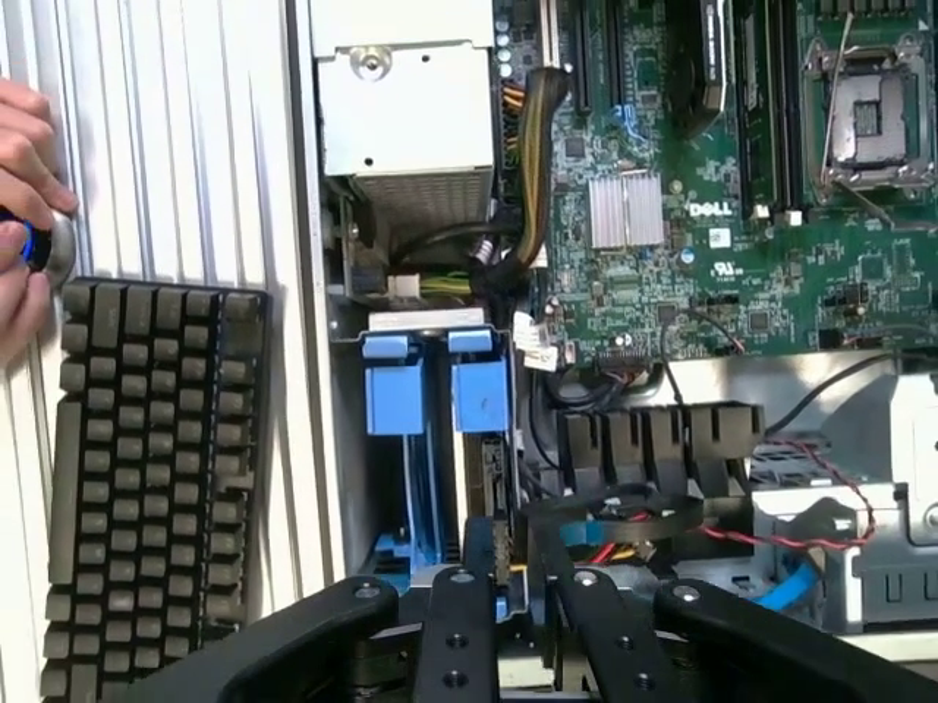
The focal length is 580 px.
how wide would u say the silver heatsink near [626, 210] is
4.3cm.
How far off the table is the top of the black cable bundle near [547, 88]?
10.6cm.
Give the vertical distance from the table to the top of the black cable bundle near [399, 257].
10.6cm.
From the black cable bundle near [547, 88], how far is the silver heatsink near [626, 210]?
10.1cm.
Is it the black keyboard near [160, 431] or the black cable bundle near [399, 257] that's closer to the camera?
The black cable bundle.
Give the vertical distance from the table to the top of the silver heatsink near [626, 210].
3.6cm.
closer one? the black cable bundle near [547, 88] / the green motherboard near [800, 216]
The black cable bundle.
